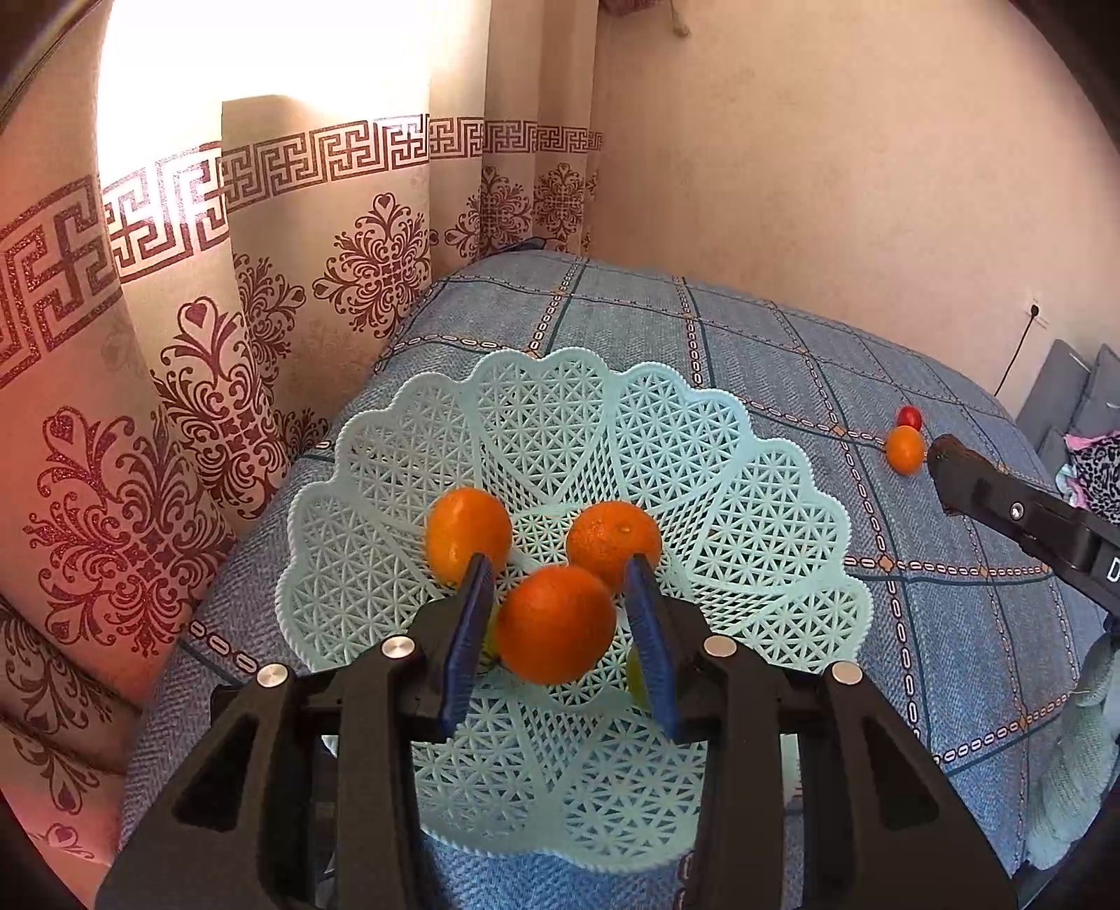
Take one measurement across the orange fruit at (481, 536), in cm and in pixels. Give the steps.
Actual span ≈ 3.4 cm
Edge pixels: (425, 536), (512, 536)
Span in pixels = 512 − 425 = 87 px
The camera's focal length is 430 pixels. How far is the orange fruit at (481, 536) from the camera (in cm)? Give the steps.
Distance from the camera = focal length × actual span ÷ span in pixels = 430 × 3.4 ÷ 87 = 16.8 cm
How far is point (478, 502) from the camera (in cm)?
16.7
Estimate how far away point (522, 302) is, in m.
0.374
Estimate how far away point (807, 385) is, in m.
0.330
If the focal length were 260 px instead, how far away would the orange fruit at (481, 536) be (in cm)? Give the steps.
Distance from the camera = focal length × actual span ÷ span in pixels = 260 × 3.4 ÷ 87 = 10.2 cm
